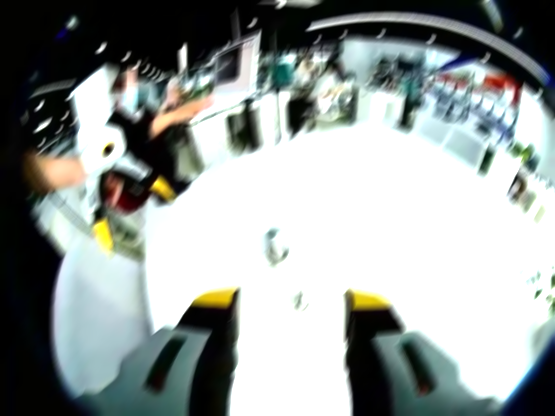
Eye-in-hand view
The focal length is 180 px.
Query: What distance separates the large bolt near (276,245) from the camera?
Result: Looks like 254 mm.
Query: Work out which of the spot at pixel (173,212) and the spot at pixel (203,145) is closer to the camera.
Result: The spot at pixel (173,212), it seems.
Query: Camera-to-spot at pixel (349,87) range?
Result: It's 2563 mm away.
